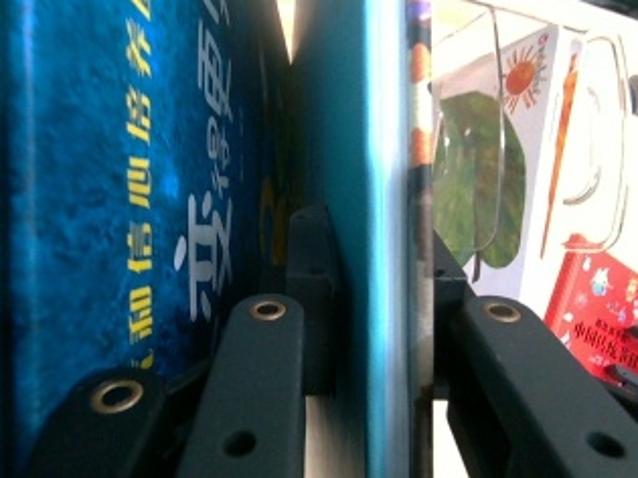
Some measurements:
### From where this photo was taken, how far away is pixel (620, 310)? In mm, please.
478 millimeters

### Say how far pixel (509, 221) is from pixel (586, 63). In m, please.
0.113 meters

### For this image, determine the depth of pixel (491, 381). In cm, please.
6.2 centimeters

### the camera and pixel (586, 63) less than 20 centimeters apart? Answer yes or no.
no

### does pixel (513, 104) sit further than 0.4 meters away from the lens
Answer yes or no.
no

